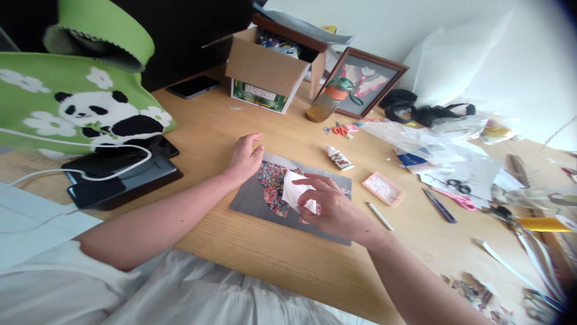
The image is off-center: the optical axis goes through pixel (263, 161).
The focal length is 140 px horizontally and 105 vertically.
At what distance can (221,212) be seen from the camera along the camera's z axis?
26.3cm

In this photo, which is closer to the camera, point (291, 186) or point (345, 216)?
point (345, 216)

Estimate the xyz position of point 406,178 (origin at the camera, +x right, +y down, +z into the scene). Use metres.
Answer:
(0.438, 0.069, 0.432)

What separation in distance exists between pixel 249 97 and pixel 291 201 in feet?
1.378

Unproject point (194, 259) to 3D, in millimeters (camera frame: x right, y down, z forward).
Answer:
(-122, 229, 249)

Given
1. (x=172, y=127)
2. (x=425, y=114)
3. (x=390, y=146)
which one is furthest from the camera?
(x=425, y=114)

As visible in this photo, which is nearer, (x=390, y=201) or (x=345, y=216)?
(x=345, y=216)

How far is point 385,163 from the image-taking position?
0.451 metres

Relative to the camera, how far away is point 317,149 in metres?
0.413

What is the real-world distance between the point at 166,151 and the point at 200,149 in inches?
6.09

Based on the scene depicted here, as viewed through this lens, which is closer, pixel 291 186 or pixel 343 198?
pixel 343 198

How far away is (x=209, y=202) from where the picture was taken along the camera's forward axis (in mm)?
231

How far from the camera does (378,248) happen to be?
18.3 cm

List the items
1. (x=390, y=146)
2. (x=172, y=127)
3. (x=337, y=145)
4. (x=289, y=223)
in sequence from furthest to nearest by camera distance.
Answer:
(x=390, y=146) > (x=337, y=145) > (x=172, y=127) > (x=289, y=223)

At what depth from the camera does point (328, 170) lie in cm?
37.5

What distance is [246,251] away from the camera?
0.238 m

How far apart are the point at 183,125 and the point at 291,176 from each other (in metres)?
0.321

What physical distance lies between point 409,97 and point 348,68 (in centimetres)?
45.5

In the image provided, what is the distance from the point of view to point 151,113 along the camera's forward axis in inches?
10.94

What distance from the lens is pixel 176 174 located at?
283mm

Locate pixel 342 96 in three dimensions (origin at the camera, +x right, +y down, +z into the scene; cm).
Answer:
(21.9, -24.0, 39.2)

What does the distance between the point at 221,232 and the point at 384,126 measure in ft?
2.379

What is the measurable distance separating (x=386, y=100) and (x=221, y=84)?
2.437ft
